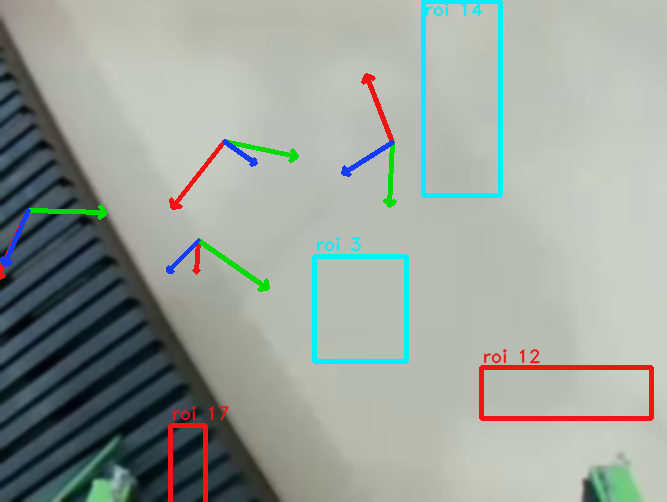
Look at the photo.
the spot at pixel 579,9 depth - 252 millimeters.
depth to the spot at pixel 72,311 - 237 millimeters.
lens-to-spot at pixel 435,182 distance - 249 millimeters.
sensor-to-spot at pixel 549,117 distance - 247 millimeters.
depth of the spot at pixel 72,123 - 270 millimeters.
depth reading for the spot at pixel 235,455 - 231 millimeters.
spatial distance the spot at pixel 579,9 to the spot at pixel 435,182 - 80 millimeters.
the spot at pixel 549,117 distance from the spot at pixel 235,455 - 147 millimeters.
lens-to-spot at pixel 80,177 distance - 265 millimeters.
